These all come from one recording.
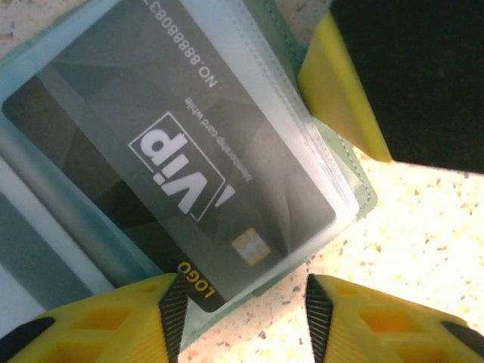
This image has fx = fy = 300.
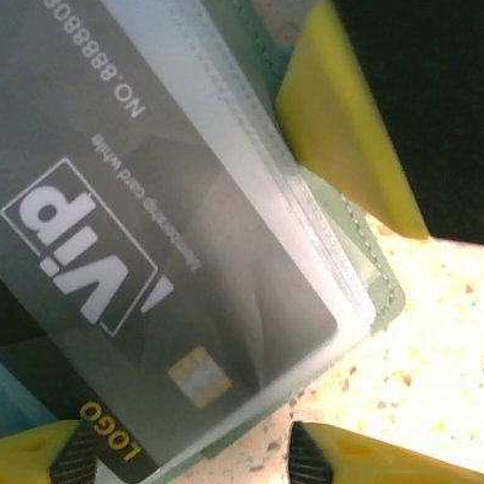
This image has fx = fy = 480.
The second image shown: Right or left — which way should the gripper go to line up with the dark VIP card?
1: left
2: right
1
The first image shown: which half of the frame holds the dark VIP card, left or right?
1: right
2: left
2
